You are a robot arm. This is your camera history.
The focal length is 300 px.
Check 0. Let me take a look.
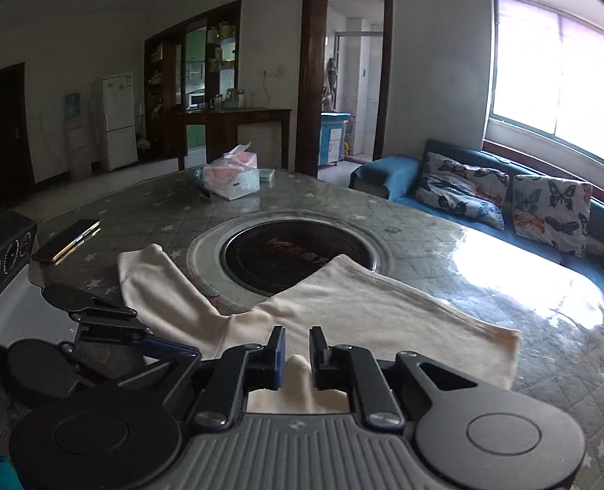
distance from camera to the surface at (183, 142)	293cm
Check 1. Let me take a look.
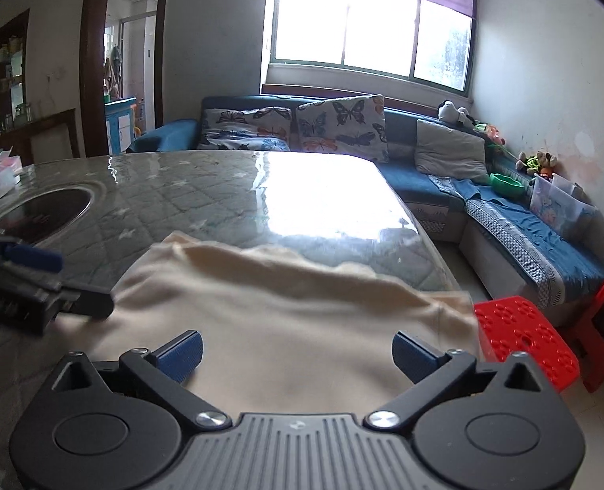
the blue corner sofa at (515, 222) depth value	124cm
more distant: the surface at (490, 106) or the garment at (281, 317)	the surface at (490, 106)
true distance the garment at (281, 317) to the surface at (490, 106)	295cm
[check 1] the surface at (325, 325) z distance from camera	18cm
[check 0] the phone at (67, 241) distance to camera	43cm
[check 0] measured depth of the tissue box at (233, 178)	62cm
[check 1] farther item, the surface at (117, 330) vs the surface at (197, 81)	the surface at (197, 81)
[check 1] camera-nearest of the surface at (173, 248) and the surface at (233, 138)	the surface at (173, 248)
